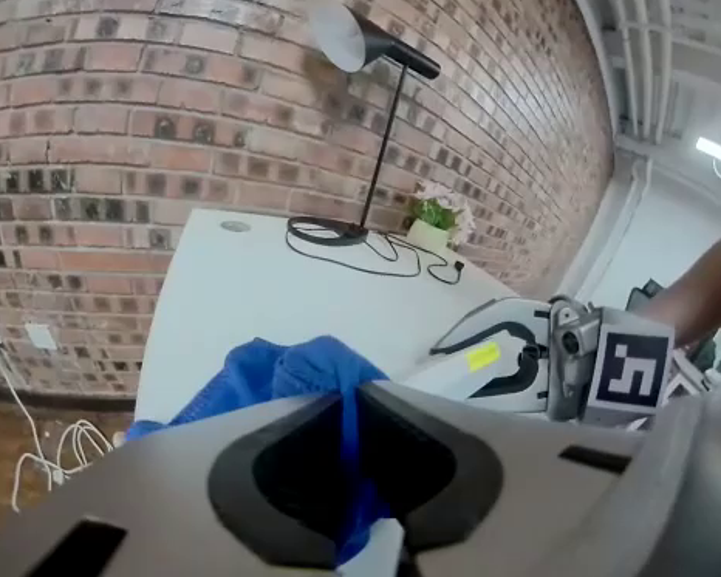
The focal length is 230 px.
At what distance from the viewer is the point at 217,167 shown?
39.6 centimetres

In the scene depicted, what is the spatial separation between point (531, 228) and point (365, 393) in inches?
64.71

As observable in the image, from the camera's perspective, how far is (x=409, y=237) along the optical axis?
0.715 metres

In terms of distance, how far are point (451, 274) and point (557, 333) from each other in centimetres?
41.6

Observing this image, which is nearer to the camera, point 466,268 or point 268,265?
point 268,265

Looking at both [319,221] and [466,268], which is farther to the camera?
[466,268]

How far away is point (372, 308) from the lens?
32.1 cm

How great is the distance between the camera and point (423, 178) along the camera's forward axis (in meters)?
0.670

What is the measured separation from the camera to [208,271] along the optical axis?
0.260m

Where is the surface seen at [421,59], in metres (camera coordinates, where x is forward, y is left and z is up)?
(0.366, -0.142, 0.493)

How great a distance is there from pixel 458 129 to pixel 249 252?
2.374ft

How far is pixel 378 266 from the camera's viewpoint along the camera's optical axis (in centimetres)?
45.6

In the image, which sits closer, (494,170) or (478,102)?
(478,102)

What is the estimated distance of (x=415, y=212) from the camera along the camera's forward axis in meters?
0.687

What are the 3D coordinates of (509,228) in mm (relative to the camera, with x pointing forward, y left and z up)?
(1117, -803, 311)

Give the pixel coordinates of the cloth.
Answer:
[283, 370]

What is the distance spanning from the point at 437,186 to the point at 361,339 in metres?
0.558

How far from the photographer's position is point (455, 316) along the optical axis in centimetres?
38.2
